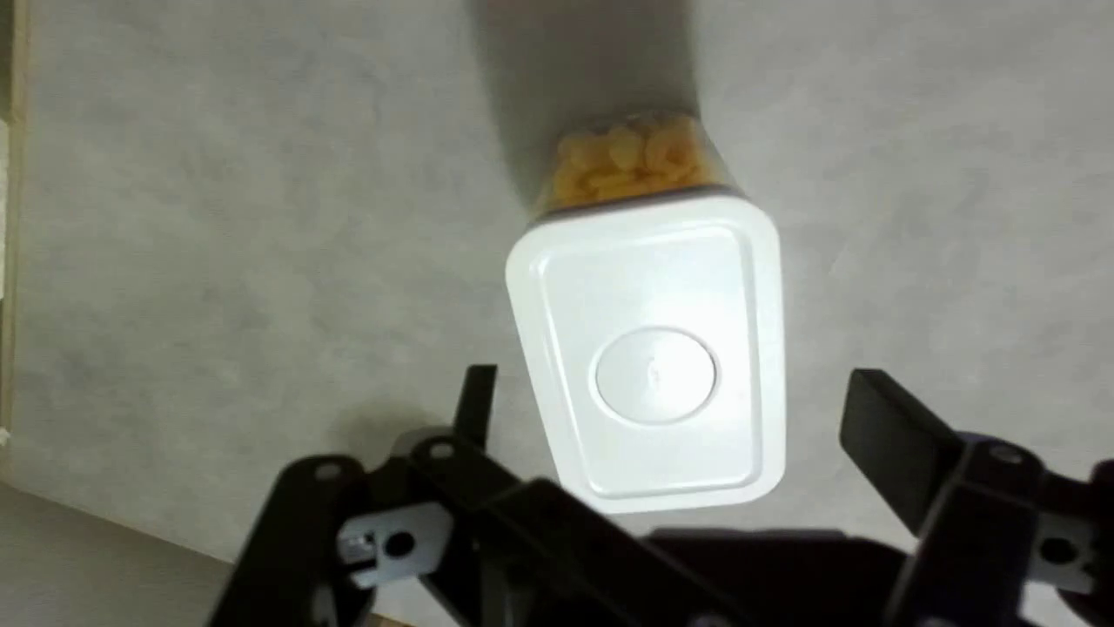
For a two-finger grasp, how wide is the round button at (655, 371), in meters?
Roughly 0.050 meters.
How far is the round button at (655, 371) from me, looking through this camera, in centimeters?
Maybe 27.0 centimeters.
